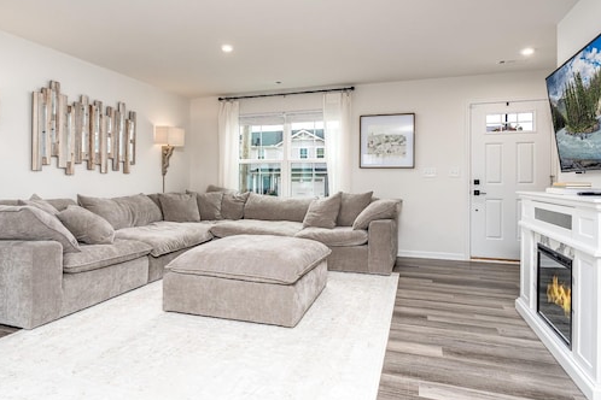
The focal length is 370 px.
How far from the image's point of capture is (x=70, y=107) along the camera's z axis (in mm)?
4076

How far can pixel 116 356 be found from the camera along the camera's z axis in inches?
86.8

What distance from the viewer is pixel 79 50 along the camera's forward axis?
12.7 ft

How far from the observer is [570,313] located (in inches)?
81.4

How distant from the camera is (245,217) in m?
5.39

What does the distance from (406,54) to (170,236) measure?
3.20 m

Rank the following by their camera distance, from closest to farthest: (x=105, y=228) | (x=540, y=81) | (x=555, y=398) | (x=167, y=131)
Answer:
(x=555, y=398)
(x=105, y=228)
(x=540, y=81)
(x=167, y=131)

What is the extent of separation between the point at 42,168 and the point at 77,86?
1034 millimetres

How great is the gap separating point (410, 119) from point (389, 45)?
5.17 ft

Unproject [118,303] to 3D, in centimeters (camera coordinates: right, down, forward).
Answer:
(-150, 84, 313)

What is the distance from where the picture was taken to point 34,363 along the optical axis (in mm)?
2120

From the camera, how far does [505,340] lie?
247 cm

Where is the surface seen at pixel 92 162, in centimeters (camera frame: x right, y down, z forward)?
(-244, -45, 437)

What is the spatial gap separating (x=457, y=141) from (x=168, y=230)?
12.5 ft

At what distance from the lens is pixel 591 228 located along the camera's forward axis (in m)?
1.79

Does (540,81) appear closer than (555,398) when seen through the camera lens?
No

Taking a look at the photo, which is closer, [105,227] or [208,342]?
[208,342]

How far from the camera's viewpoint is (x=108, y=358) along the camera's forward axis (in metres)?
2.17

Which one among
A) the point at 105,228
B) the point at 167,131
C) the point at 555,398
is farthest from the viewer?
the point at 167,131

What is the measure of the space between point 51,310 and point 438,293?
3.15 metres

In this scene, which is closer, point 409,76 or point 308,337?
point 308,337

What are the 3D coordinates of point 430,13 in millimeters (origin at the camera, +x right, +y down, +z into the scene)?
(1060, -1525, 2948)

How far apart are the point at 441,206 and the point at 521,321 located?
7.70 ft
